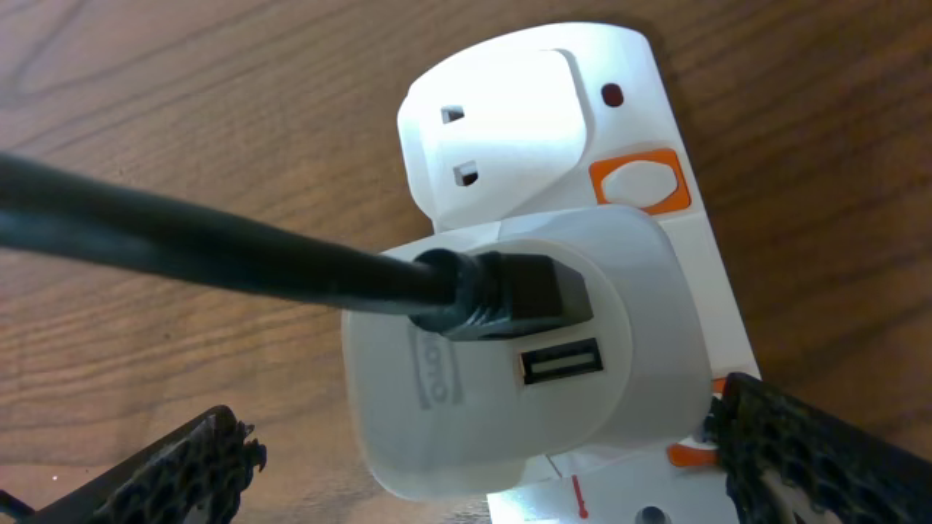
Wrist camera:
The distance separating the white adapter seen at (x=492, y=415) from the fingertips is 18 millimeters.
